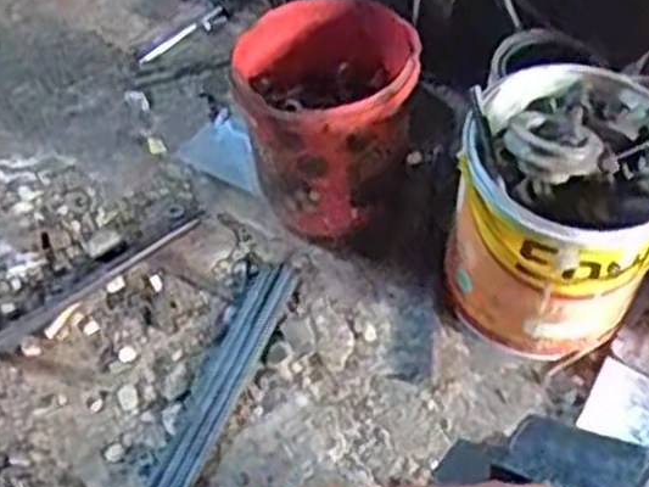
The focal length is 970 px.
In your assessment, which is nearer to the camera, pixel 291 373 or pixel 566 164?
pixel 566 164

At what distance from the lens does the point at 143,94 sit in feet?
3.31

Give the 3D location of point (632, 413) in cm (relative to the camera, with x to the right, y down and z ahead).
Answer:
(26.3, 14.5, 82.4)

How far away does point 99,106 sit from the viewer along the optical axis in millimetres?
1007

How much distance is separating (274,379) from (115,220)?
0.23m

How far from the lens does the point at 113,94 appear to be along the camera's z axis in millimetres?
1019

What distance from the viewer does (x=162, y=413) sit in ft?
2.63

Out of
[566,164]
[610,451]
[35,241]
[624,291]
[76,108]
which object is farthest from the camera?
[76,108]

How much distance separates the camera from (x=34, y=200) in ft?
3.06

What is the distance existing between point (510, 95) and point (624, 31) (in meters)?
0.35

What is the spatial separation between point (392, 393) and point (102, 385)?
0.815 feet

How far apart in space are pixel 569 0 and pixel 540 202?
0.42 metres

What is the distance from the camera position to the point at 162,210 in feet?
3.05

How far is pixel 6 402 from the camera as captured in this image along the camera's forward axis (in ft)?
2.69

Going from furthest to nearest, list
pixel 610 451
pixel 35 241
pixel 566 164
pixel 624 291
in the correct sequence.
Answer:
pixel 35 241, pixel 624 291, pixel 566 164, pixel 610 451

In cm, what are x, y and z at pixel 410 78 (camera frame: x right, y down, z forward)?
(7.1, -13.6, 80.0)

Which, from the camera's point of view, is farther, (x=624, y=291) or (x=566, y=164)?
(x=624, y=291)

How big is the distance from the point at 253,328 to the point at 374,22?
0.30 m

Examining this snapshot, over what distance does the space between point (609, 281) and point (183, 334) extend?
0.37m

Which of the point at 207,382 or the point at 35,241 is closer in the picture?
the point at 207,382

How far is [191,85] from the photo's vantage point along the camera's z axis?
3.388ft

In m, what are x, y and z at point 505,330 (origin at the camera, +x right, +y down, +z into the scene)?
(0.158, 0.076, 0.841)

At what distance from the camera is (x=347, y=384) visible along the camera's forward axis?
837mm
